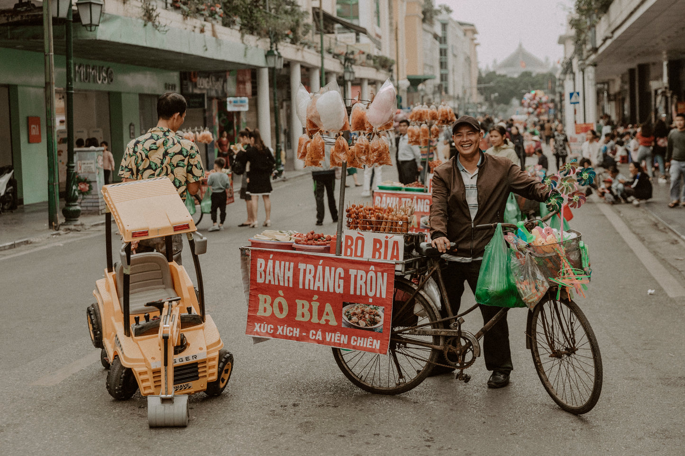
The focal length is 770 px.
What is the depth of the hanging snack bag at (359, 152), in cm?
564.8
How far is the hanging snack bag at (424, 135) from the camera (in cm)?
1305.5
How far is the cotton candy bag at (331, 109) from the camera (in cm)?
544.9
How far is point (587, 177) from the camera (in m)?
4.742
